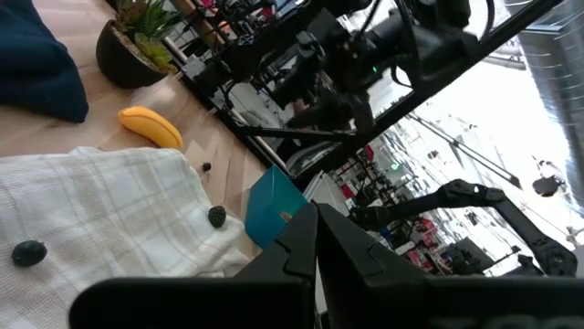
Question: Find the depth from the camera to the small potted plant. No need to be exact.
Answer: 0.42 meters.

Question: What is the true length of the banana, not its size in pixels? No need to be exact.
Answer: 0.09 meters.

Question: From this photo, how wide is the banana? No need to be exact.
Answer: 0.04 meters.

